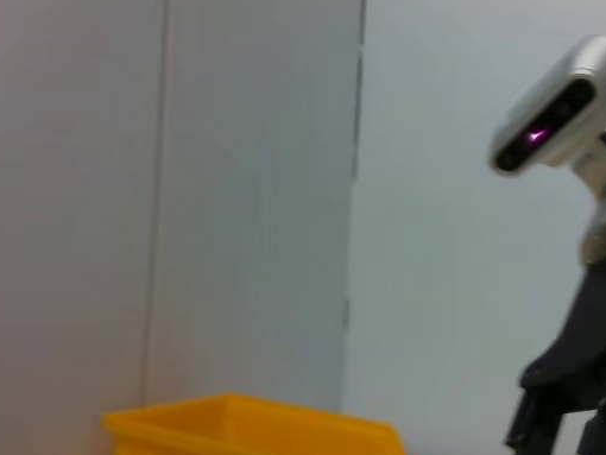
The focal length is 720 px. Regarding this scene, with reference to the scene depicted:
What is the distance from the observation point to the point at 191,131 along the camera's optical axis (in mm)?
685

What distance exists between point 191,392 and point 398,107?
48.8 centimetres

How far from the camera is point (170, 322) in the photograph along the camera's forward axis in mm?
661

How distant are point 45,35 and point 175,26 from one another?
0.152 meters

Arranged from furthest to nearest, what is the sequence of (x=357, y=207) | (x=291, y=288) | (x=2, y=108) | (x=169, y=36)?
(x=357, y=207), (x=291, y=288), (x=169, y=36), (x=2, y=108)

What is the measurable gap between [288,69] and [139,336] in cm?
37.0

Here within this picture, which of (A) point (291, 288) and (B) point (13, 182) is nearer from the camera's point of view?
(B) point (13, 182)

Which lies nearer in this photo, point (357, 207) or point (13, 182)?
point (13, 182)

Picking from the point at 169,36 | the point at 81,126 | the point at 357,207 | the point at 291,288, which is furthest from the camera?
the point at 357,207

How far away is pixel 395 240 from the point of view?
96.1 centimetres

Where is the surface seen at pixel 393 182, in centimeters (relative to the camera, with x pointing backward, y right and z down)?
(-96.9, 12.2, -6.1)

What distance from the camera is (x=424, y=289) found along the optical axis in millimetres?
938

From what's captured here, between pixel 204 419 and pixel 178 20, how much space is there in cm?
36.2

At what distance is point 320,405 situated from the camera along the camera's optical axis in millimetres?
923

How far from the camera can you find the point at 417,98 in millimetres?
964

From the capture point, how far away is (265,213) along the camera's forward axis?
31.50 inches

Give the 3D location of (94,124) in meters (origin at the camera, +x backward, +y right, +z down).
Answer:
(-0.578, -0.164, -0.081)

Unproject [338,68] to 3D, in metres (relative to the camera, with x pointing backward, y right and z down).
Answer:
(-0.951, 0.046, -0.208)

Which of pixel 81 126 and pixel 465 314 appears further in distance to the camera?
pixel 465 314

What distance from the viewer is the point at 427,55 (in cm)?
96.2

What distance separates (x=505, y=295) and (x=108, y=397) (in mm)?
508

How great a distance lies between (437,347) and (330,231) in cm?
20.4

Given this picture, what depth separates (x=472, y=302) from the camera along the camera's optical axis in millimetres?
908
